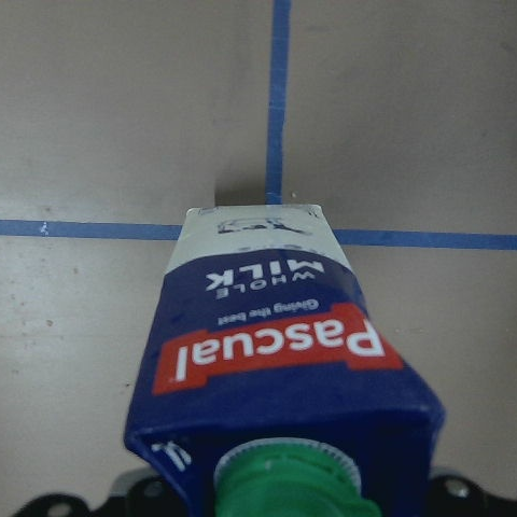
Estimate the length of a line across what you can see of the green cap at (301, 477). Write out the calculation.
Actual size ≈ 3.3 cm
Edge pixels: (215, 477), (359, 477)
Apparent size = 359 − 215 = 144 px
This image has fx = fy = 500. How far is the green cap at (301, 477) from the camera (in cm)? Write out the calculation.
Distance = focal length × actual size / apparent size = 500 × 3.3 / 144 = 11.5 cm
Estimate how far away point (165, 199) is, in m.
0.308
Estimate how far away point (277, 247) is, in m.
0.194
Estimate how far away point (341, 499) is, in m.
0.105
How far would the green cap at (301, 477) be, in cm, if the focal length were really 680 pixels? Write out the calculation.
Distance = focal length × actual size / apparent size = 680 × 3.3 / 144 = 15.6 cm
